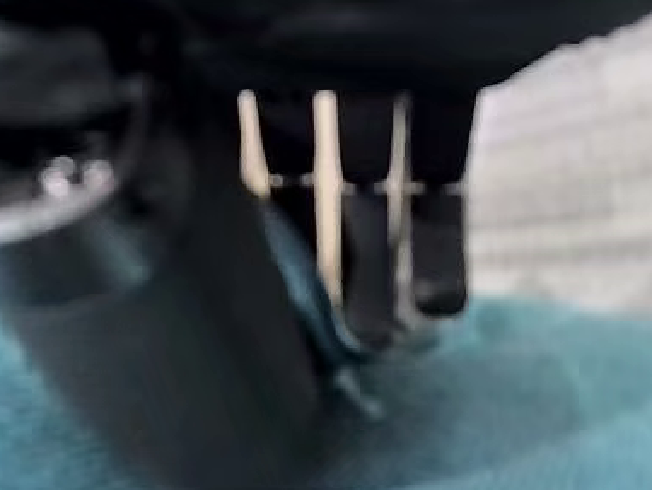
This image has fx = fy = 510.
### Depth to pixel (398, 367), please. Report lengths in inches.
4.2 inches.

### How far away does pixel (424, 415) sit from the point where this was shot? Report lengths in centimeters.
10.2 centimeters.

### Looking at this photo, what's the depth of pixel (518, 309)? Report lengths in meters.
0.119 meters.

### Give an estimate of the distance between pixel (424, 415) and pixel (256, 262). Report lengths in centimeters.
4.8 centimeters.

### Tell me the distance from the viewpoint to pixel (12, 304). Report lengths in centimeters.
6.6 centimeters.

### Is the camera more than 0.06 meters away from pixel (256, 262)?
Yes.

